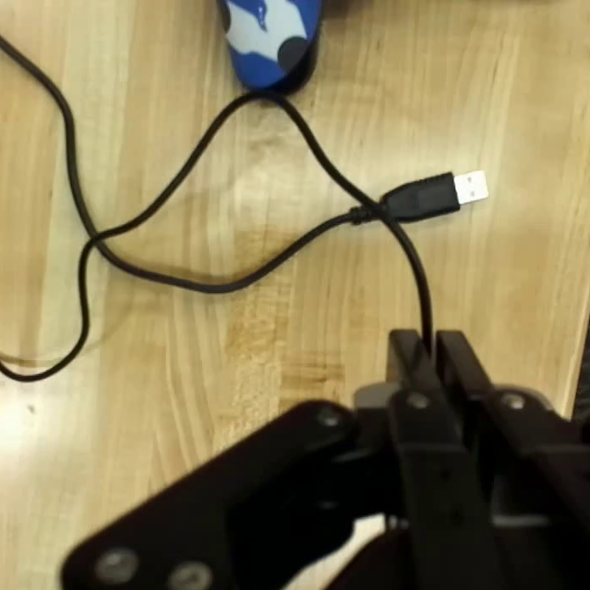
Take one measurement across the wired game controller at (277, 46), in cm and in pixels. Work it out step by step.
Physical size ≈ 3.3 cm
Endpoints: (228, 46), (316, 46)
Apparent size = 316 − 228 = 88 px
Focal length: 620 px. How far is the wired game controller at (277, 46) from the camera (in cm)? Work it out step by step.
Depth = focal length × physical size ÷ apparent size = 620 × 3.3 ÷ 88 = 23.2 cm
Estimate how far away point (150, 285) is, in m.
0.27
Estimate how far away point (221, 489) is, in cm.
9.8
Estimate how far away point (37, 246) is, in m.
0.27
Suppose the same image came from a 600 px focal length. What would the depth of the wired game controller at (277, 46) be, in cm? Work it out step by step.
Depth = focal length × physical size ÷ apparent size = 600 × 3.3 ÷ 88 = 22.5 cm
